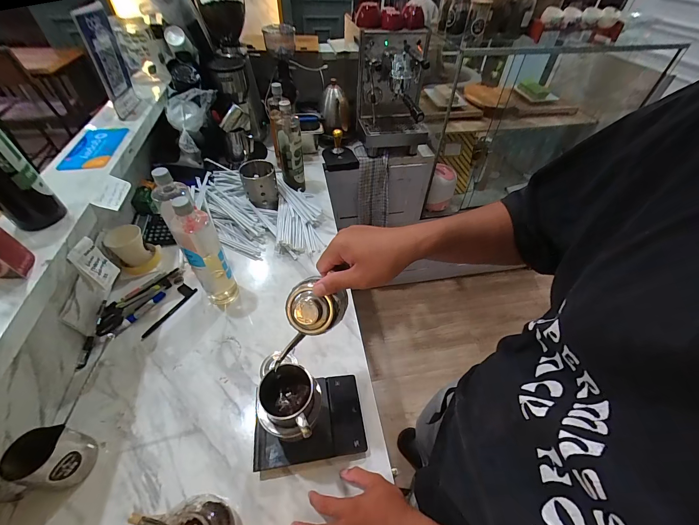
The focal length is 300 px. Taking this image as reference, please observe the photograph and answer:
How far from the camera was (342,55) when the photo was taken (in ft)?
4.10

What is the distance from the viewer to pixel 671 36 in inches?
41.87

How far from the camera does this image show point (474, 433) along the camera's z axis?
34.1 cm

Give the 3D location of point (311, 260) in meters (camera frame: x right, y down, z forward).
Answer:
(-0.102, -0.005, 0.805)

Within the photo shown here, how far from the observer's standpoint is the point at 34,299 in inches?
16.25

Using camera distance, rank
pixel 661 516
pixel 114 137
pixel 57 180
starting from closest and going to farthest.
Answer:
pixel 661 516
pixel 57 180
pixel 114 137

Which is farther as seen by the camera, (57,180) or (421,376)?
(421,376)

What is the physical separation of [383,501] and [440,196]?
48.67 inches

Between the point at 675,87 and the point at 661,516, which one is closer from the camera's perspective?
the point at 661,516

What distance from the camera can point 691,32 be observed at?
3.449 feet

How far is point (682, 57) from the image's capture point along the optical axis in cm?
109.3

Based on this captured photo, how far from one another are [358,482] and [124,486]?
362mm

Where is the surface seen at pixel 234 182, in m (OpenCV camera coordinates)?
(-0.377, -0.263, 0.985)

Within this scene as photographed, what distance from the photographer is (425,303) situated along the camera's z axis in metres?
1.70

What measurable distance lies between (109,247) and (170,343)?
0.923ft

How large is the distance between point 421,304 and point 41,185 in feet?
5.11

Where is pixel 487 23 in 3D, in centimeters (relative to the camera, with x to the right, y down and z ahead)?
(44.1, -76.3, 95.5)

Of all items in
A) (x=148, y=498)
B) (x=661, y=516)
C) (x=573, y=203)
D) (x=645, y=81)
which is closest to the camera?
(x=661, y=516)

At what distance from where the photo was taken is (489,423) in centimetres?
32.9

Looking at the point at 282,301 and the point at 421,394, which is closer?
the point at 282,301

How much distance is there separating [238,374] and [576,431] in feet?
1.78

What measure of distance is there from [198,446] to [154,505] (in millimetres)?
86

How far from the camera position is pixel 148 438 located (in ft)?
1.67
